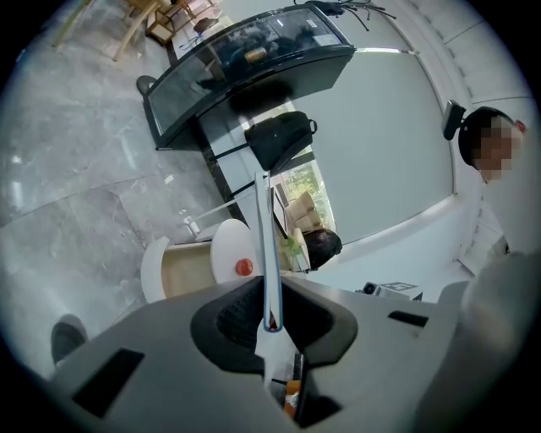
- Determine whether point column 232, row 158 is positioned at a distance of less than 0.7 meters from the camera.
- no
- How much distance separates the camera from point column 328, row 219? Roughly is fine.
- approx. 1.28 meters
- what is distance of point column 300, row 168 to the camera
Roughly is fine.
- approx. 1.18 meters
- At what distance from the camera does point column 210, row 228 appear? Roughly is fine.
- approx. 0.62 meters
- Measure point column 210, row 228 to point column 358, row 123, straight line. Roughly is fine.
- approx. 1.39 meters
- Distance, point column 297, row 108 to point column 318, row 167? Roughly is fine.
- approx. 0.54 meters
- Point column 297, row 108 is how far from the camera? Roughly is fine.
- approx. 0.88 meters
